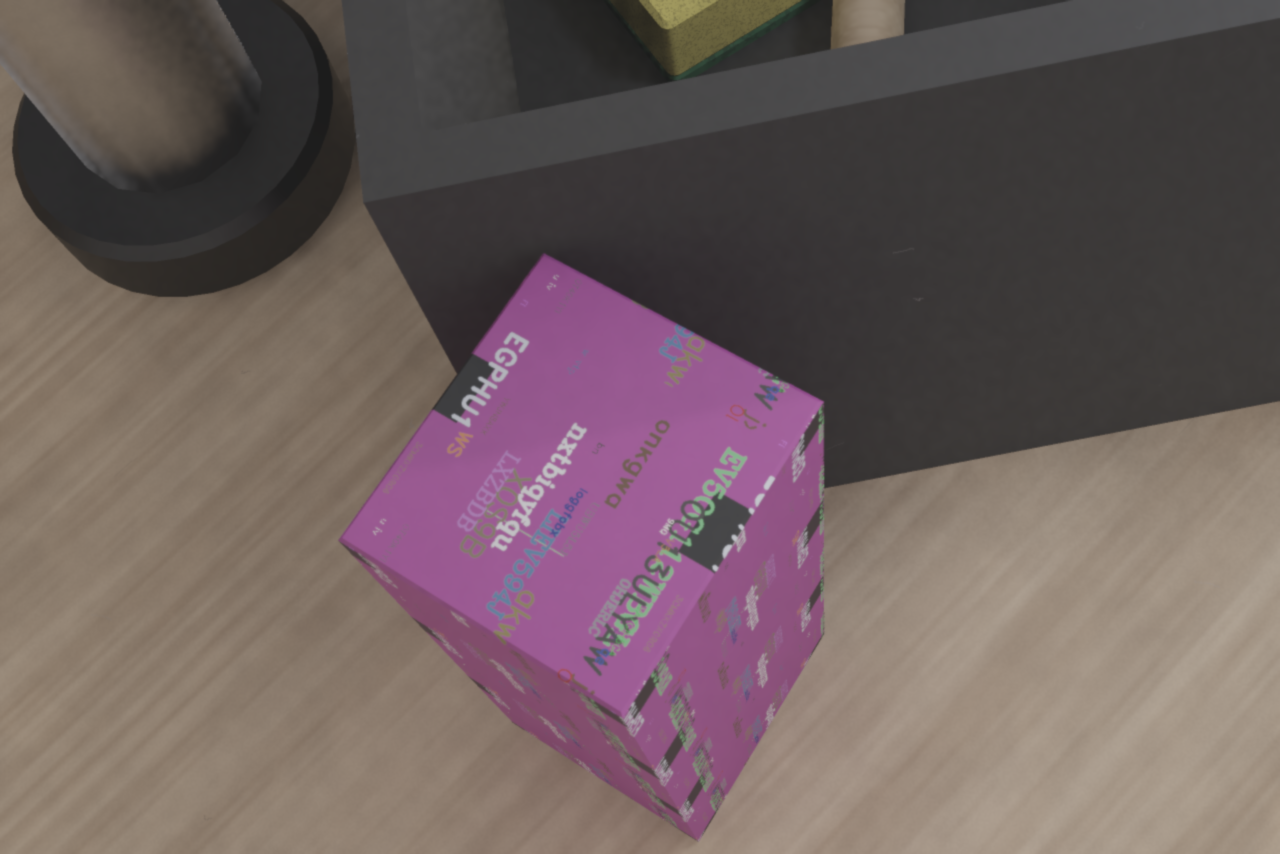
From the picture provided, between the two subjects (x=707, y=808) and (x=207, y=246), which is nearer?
(x=707, y=808)

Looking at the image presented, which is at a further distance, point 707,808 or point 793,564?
point 707,808

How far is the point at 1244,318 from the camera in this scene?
43.0 cm

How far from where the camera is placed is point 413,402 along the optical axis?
1.743 ft

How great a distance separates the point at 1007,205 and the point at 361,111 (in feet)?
0.473

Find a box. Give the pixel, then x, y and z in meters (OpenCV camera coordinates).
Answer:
[613,539], at (-0.005, 0.022, 0.304)

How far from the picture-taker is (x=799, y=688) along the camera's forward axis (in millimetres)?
480

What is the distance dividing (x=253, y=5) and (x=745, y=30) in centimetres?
17.8

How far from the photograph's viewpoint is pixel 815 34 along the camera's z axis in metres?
0.565

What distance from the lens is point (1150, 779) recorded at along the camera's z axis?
1.503 feet

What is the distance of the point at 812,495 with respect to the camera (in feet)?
1.149

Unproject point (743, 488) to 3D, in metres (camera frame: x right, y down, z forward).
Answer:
(0.020, 0.012, 0.305)

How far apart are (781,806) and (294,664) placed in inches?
6.41

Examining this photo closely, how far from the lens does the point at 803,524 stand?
0.358m

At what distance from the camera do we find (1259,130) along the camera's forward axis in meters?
0.335

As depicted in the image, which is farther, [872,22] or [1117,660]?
[872,22]

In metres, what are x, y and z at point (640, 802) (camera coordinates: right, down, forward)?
(0.000, 0.112, 0.462)

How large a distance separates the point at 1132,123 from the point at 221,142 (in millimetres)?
319
